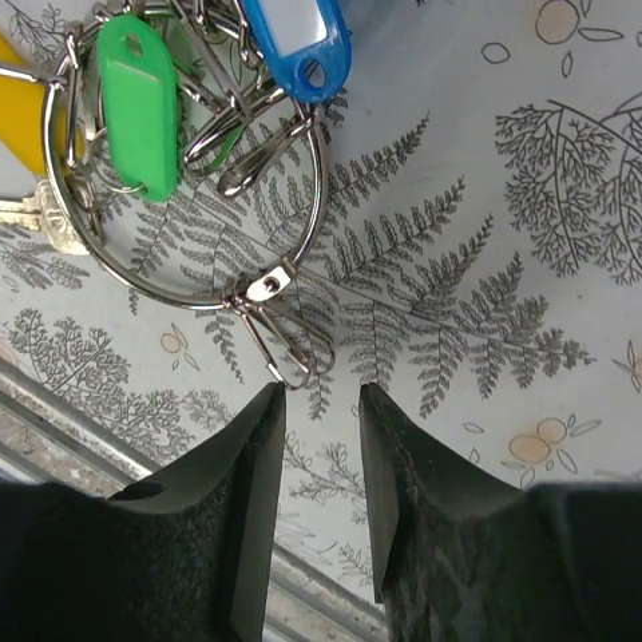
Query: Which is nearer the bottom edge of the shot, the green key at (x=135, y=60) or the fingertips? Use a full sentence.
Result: The fingertips are nearer the bottom of the shot than the green key at (x=135, y=60).
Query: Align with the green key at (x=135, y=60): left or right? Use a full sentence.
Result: To bring the tool in line with the green key at (x=135, y=60), nudge it left.
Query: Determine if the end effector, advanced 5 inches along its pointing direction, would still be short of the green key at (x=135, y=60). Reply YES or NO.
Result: NO.
